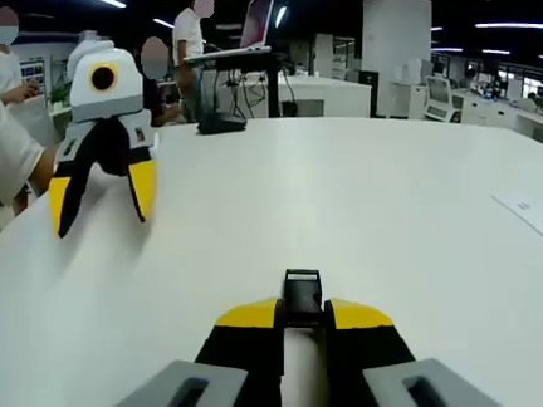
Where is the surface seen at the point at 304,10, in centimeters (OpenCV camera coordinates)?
(56.6, -399.1, 440.9)

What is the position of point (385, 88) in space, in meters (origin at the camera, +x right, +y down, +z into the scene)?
(1.963, -2.026, 4.033)

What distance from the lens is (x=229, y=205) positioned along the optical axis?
0.789 ft

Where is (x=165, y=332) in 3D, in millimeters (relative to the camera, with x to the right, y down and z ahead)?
(-58, 69, 122)

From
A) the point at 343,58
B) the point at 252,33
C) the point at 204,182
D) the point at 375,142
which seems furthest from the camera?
the point at 343,58

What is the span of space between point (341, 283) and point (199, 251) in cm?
9.9

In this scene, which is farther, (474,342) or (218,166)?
(218,166)

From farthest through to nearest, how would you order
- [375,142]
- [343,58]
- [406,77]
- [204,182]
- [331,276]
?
[343,58]
[406,77]
[375,142]
[204,182]
[331,276]

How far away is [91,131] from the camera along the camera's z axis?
8.13 inches

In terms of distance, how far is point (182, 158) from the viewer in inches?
14.57

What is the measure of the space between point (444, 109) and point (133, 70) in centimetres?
325.8

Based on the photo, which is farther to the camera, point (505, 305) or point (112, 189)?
point (112, 189)

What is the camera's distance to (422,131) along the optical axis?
49.2 cm

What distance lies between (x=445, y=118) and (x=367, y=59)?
2511 mm

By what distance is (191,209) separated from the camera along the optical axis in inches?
9.37

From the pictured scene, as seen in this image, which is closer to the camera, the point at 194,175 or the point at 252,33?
the point at 194,175

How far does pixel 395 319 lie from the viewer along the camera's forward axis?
119 mm

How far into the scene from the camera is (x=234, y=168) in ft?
1.051

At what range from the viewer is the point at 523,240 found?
14.9 centimetres

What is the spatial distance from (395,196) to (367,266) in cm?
11.0

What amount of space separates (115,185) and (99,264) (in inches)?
6.46

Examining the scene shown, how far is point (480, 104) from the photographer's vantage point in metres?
2.008

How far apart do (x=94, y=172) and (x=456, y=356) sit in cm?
46.6
